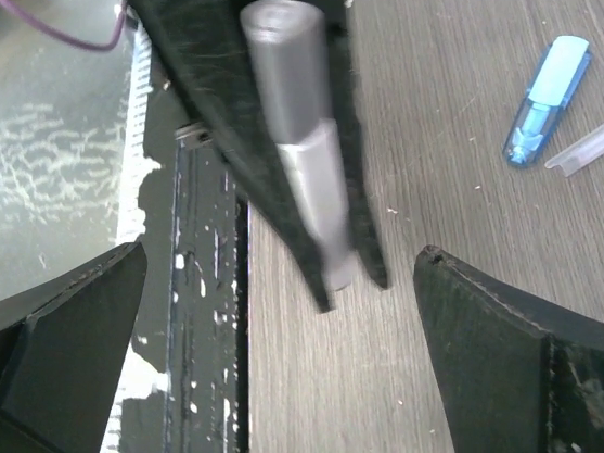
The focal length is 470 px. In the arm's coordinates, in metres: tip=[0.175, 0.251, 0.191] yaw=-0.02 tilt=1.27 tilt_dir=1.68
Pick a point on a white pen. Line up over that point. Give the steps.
White pen: pixel (282, 23)
Where the gripper would land: (386, 319)
Gap right in the picture ≈ 0.033 m, ignoring height (the point only appears left of the landing spot because of the viewpoint)
Gap up in the picture ≈ 0.022 m
Picture right, in the arm's axes = (cos(yaw), sin(yaw)) = (cos(-0.02), sin(-0.02)) = (1.000, -0.020)
Picture up, in the arm's axes = (-sin(yaw), cos(yaw)) = (0.020, 1.000)
Move = gap right × picture right + gap up × picture up = 0.033 × (1.000, -0.020) + 0.022 × (0.020, 1.000) = (0.033, 0.021) m
Goal = tip + move = (0.175, 0.251) + (0.033, 0.021) = (0.208, 0.272) m
Distance to move = √(0.033² + 0.021²) = 0.039 m
Already lined up (within 0.02 m)? 0.039 ≥ 0.02, so no
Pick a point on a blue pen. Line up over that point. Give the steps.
Blue pen: pixel (563, 62)
Where the gripper would land: (386, 319)
Gap right in the picture ≈ 0.127 m
Gap up in the picture ≈ 0.147 m
Picture right, in the arm's axes = (cos(yaw), sin(yaw)) = (cos(-0.02), sin(-0.02)) = (1.000, -0.020)
Picture up, in the arm's axes = (-sin(yaw), cos(yaw)) = (0.020, 1.000)
Move = gap right × picture right + gap up × picture up = 0.127 × (1.000, -0.020) + 0.147 × (0.020, 1.000) = (0.130, 0.144) m
Goal = tip + move = (0.175, 0.251) + (0.130, 0.144) = (0.305, 0.395) m
Distance to move = √(0.130² + 0.144²) = 0.194 m
Already lined up (within 0.02 m)? 0.194 ≥ 0.02, so no
